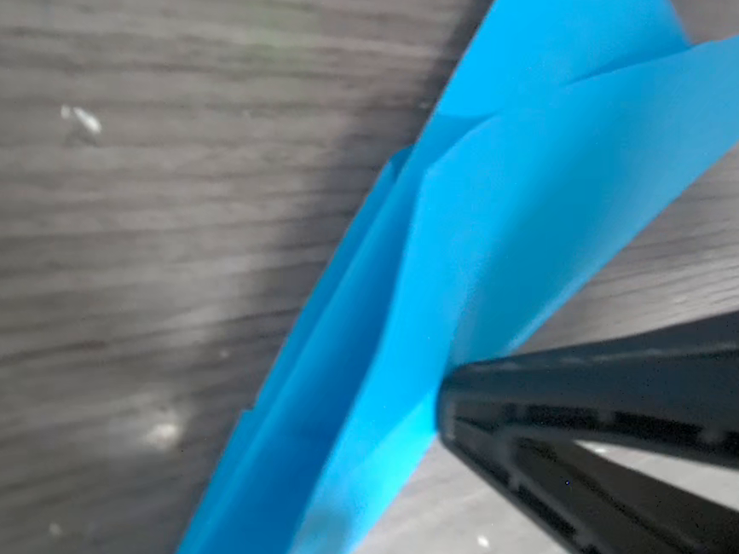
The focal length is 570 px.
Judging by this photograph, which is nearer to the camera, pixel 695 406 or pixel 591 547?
pixel 695 406

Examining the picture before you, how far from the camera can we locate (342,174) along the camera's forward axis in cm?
9.1

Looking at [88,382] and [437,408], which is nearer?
[88,382]

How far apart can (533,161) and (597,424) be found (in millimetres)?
45

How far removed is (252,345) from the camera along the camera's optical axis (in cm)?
8.9

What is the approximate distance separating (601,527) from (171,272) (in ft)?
0.272

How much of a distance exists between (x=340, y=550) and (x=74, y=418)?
0.054 m

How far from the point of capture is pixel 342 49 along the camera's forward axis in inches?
3.40

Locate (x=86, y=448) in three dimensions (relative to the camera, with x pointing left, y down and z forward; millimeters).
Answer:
(40, 23, 78)

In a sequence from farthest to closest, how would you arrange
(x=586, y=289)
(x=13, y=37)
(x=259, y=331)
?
(x=586, y=289)
(x=259, y=331)
(x=13, y=37)

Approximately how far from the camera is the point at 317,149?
0.088m

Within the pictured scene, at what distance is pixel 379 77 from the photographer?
9.1 cm

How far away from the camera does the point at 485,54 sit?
98 millimetres

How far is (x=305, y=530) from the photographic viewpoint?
95 mm

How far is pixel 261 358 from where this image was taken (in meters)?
0.091

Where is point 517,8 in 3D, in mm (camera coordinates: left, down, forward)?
(-25, -42, 99)

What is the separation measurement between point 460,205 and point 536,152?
1.9 centimetres

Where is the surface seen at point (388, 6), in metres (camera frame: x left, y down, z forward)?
(-0.003, -0.038, 0.089)

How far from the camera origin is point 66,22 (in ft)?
0.216

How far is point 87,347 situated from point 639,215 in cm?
11.3

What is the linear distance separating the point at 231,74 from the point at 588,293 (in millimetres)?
97

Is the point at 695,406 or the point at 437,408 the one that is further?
the point at 437,408

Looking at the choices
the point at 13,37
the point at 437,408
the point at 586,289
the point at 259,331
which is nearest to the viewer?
the point at 13,37
